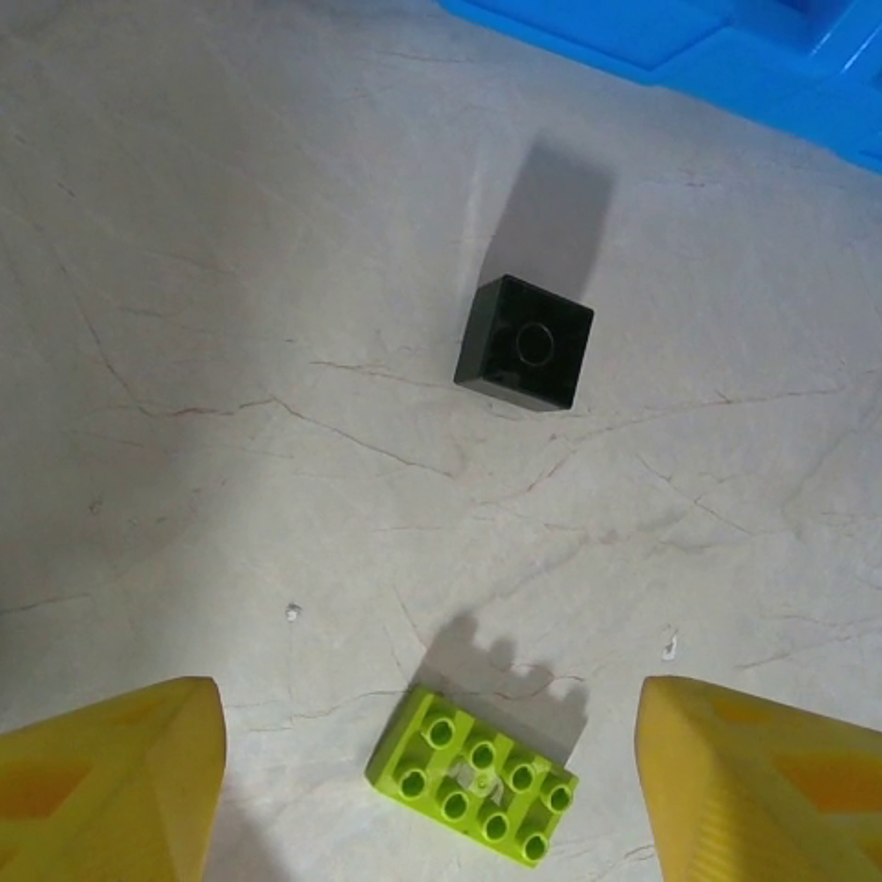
Best lateral move for the gripper to clear the black cube at column 524, row 344: left.
Along the image's vertical axis, the black cube at column 524, row 344 is displaced from the green brick at column 476, row 774 in this direction: up.
Compared with the green brick at column 476, row 774, the jaws are further to the left in the image.
